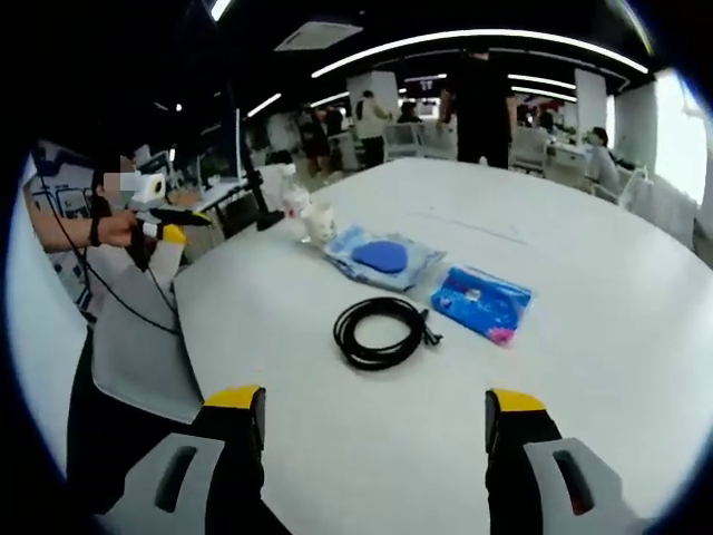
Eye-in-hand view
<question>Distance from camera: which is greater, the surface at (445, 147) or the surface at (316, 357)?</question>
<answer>surface at (445, 147)</answer>
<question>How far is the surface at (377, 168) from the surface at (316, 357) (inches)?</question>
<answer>36.6</answer>
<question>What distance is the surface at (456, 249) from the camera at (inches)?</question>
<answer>16.2</answer>
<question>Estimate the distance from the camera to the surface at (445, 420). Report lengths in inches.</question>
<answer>7.6</answer>
